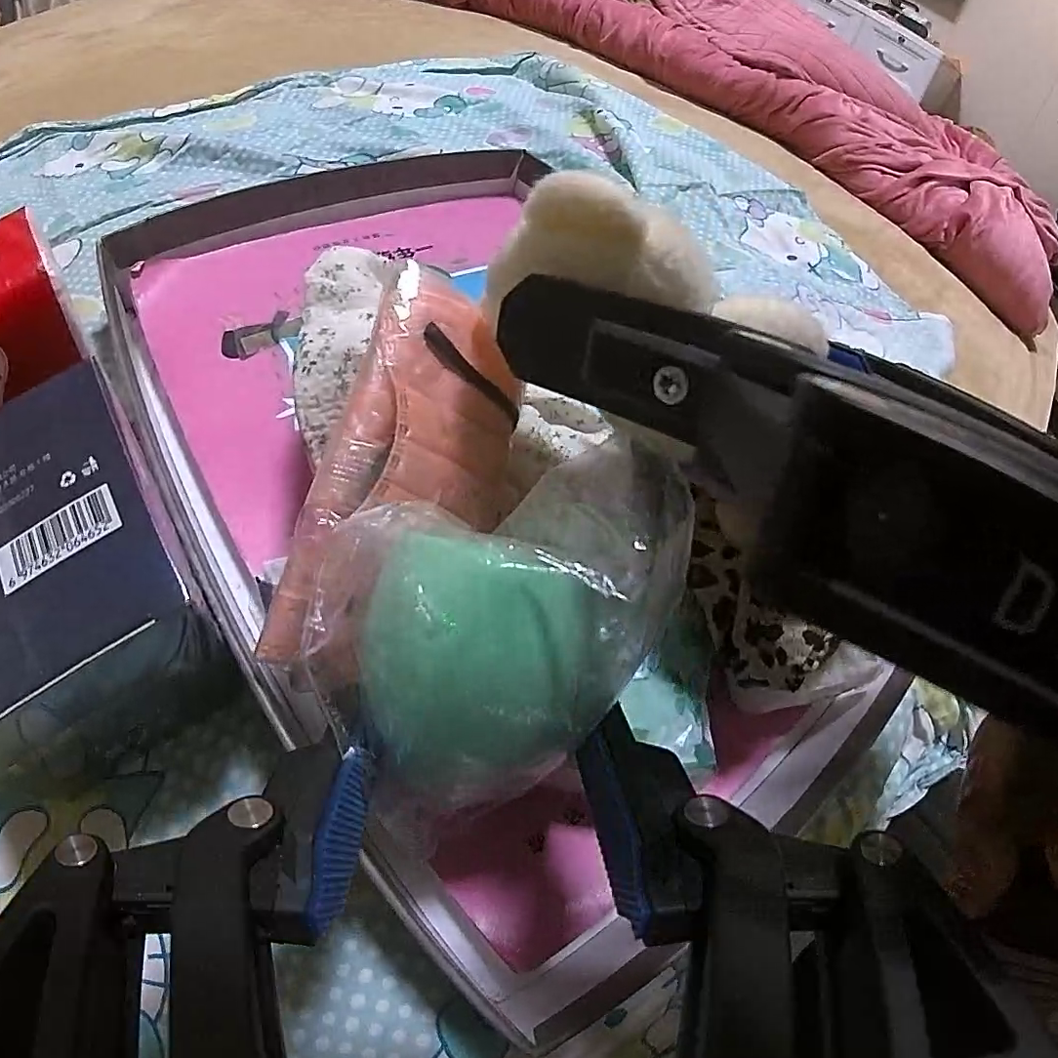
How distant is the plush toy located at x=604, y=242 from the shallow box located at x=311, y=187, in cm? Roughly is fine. Roughly 21 cm
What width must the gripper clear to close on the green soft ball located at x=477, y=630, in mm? Roughly 35 mm
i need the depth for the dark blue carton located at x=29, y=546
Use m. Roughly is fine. Roughly 0.09 m
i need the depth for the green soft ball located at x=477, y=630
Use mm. Roughly 87 mm
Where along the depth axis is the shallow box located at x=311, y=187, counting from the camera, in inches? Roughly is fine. Roughly 9 in
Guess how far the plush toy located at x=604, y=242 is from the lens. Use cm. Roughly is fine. Roughly 8 cm
